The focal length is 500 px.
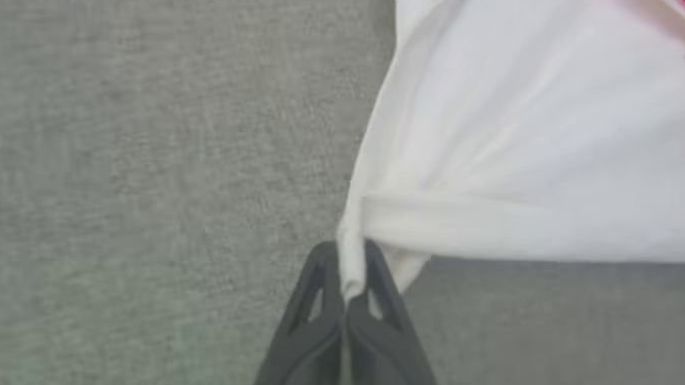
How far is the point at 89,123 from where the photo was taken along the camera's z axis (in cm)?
13.2

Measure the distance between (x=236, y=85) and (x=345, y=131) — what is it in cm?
3.3

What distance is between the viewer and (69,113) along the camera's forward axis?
0.133 m

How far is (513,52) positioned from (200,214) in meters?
0.094

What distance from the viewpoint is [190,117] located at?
0.438 feet

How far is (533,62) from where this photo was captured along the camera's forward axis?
135mm

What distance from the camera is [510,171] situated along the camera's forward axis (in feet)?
0.403

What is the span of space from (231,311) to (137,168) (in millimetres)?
44

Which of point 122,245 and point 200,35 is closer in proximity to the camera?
point 122,245

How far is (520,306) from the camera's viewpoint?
0.401 feet

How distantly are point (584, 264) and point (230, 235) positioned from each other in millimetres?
92

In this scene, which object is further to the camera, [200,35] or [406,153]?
[200,35]

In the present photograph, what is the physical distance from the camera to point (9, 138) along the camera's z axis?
0.426 feet

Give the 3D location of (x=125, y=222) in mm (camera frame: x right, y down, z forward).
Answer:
(-54, 7, 123)

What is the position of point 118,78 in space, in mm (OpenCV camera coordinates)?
(-61, -31, 137)

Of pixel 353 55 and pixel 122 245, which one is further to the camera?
pixel 353 55

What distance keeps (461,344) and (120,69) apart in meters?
0.116

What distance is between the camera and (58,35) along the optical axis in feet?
0.465

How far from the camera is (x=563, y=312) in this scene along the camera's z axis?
12.2 cm

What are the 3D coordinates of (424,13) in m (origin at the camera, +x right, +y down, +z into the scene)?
(0.022, -0.048, 0.134)
